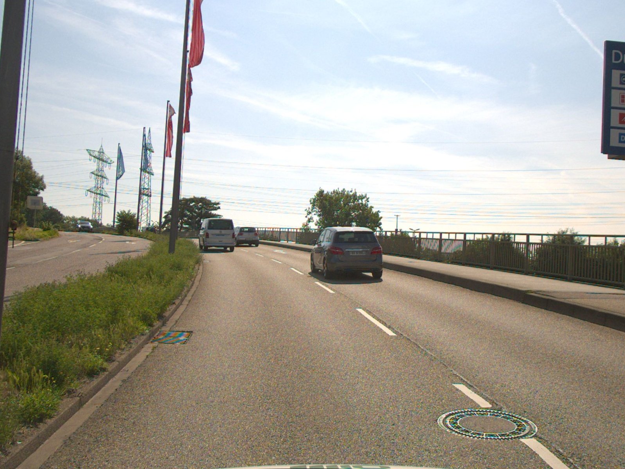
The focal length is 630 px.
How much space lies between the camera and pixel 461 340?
8.91m

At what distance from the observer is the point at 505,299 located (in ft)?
45.0

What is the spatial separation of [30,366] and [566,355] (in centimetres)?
608

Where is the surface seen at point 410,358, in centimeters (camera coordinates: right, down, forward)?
(119, 144, 771)

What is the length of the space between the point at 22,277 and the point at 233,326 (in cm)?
841

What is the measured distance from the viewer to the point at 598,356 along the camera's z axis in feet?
25.5

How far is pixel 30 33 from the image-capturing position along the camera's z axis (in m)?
5.93

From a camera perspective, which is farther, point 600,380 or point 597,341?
point 597,341

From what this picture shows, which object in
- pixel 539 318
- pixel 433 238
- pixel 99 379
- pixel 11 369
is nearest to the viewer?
pixel 11 369

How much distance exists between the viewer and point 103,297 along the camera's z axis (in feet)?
29.5

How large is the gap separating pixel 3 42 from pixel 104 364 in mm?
3092

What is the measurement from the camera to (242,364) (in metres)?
7.31

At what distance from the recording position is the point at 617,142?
1152 cm

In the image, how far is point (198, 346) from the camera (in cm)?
854

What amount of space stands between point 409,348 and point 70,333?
421 cm

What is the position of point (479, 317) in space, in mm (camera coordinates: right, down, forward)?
(2928, 1385, 11082)

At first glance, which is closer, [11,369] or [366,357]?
[11,369]

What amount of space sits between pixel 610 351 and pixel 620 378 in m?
1.47

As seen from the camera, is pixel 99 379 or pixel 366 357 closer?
pixel 99 379

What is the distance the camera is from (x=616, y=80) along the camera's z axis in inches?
456

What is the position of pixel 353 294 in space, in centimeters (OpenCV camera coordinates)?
(95, 135, 1481)

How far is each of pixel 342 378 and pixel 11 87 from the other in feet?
13.8

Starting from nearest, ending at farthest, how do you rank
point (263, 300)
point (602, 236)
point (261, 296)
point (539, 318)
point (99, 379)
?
point (99, 379), point (539, 318), point (263, 300), point (261, 296), point (602, 236)
